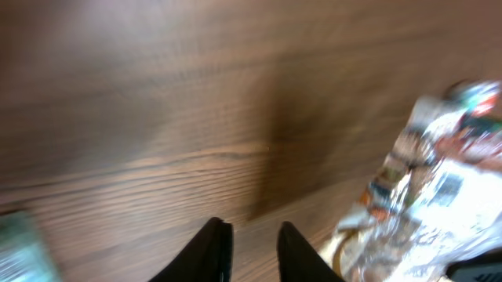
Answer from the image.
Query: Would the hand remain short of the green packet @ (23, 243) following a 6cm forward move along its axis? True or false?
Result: false
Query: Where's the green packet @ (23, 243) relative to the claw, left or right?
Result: left
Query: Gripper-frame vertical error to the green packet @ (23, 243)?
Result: 5.4cm down
